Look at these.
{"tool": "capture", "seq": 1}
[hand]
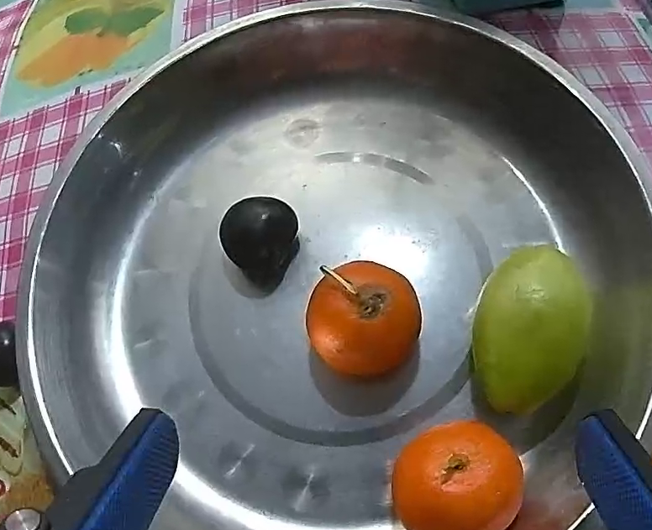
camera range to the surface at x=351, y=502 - 16.0 centimeters
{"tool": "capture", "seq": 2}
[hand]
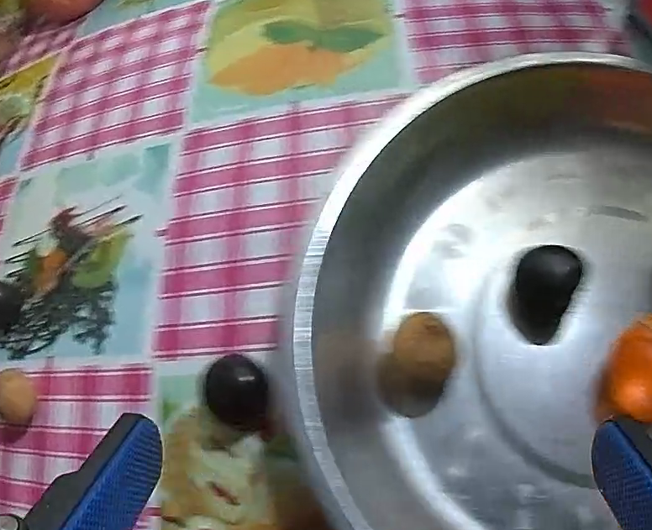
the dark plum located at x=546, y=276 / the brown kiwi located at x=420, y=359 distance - 5.2 centimeters
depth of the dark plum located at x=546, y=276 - 16.5 centimeters
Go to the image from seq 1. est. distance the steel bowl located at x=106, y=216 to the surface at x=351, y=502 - 14.5 centimeters
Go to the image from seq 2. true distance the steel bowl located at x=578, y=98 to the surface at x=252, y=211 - 15.3 centimeters
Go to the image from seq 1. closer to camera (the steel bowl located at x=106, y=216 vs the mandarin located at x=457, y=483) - the mandarin
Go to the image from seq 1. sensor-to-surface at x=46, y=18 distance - 27.9 centimeters
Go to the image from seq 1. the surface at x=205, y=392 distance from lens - 18.1 centimeters
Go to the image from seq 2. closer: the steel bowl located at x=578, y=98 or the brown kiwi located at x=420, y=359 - the brown kiwi
